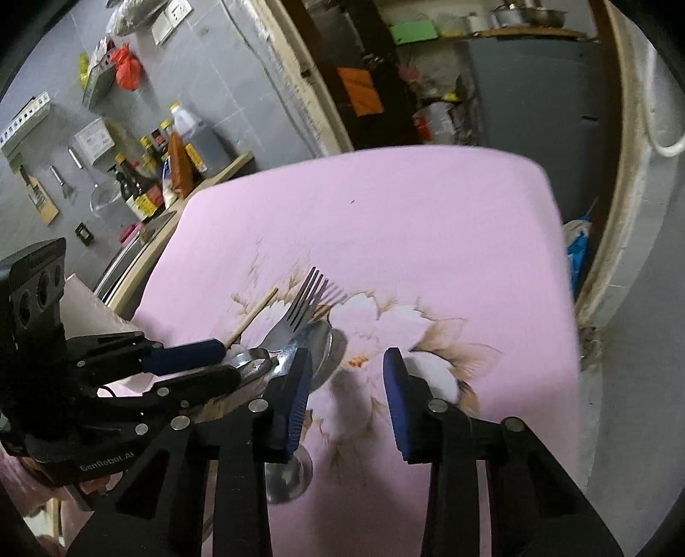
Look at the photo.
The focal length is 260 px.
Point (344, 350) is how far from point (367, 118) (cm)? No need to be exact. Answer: 131 cm
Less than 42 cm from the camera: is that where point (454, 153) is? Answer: Yes
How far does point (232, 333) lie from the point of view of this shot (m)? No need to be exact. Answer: 0.19 m
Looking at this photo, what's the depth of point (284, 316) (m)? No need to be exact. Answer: 0.18 m
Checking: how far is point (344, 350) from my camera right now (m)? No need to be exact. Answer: 0.14 m
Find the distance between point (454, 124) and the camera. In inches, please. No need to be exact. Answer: 43 in
